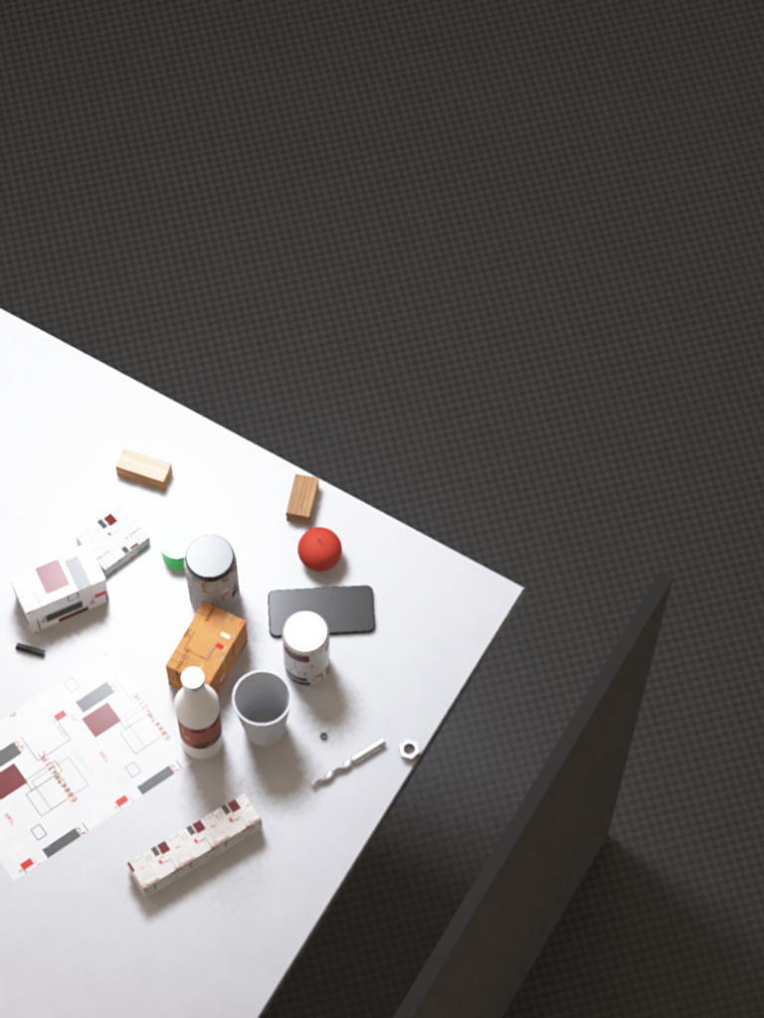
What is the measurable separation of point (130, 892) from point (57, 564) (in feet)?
1.578

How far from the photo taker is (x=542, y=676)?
476.4cm

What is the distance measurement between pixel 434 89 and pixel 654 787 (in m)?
1.481

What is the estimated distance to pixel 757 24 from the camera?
536.5cm

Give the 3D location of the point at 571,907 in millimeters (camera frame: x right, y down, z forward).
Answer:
(319, 671, 4583)

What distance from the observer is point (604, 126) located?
5.259 m

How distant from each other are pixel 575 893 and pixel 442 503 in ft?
2.500

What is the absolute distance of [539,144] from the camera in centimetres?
524.0

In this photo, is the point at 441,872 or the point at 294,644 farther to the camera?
the point at 441,872

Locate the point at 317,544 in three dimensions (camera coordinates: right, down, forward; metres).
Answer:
(-0.092, 0.051, 3.903)

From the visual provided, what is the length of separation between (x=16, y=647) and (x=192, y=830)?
1.271 ft

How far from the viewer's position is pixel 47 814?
378.6 cm

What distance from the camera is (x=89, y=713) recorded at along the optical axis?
12.637 feet

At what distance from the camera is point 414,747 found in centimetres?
382.3

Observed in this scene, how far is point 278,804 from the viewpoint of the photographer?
3.795 m

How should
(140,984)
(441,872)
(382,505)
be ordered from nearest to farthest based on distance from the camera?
(140,984), (441,872), (382,505)

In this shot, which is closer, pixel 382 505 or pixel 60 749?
pixel 60 749
